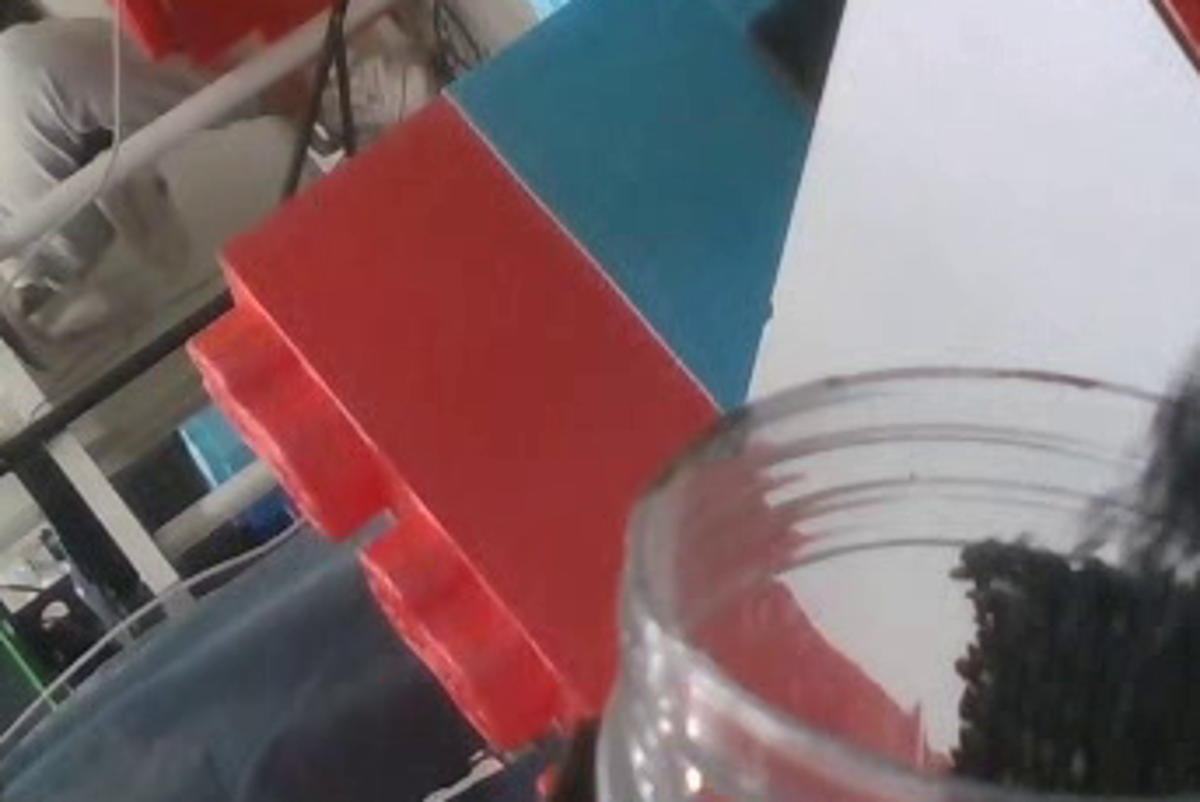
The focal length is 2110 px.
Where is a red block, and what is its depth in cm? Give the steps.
Position in the image: (425, 355)
Opposite edges: (345, 534), (629, 306)
Apparent size = √((629 − 345)² + (534 − 306)²) = 364 px
True size ≈ 18.4 cm
Distance from the camera = focal length × true size / apparent size = 2110 × 18.4 / 364 = 106.7 cm
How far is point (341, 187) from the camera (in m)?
1.071
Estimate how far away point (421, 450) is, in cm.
102.2
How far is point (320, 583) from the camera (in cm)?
119.6
